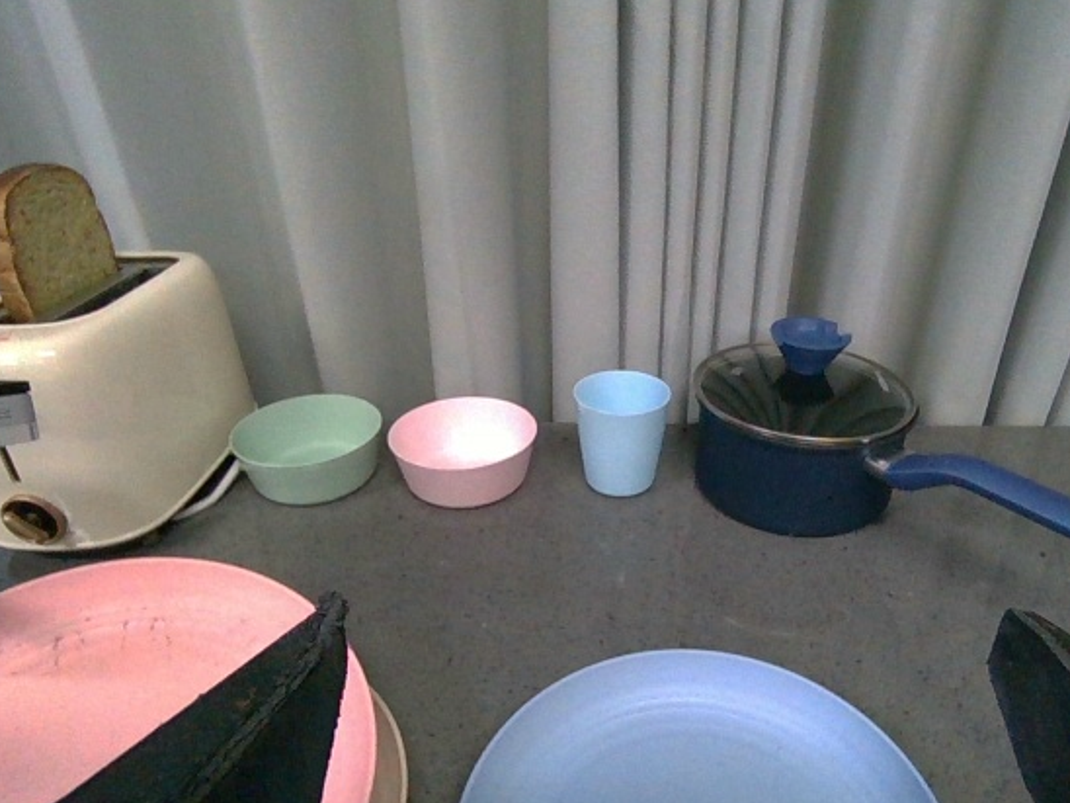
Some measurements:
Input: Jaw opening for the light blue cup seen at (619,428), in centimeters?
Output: About 6.4 cm.
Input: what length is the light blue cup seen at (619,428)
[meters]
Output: About 0.104 m.
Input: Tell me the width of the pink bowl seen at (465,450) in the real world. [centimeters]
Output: About 11.1 cm.
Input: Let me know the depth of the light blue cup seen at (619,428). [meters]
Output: About 0.577 m.
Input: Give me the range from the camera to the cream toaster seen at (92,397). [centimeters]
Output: About 48.8 cm.
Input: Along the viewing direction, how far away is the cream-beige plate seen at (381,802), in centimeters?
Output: About 35.1 cm.
